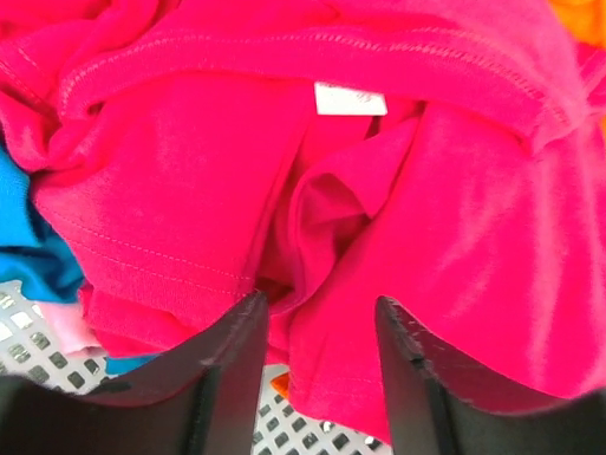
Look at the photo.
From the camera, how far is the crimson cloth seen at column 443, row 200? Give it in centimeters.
About 15.6 centimeters.
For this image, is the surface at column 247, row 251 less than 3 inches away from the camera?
No.
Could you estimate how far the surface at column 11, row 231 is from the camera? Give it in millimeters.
About 160 millimeters.
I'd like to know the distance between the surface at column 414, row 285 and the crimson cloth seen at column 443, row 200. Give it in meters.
About 0.031 meters.
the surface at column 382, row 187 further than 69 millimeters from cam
Yes.
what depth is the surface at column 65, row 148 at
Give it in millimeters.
About 153 millimeters.
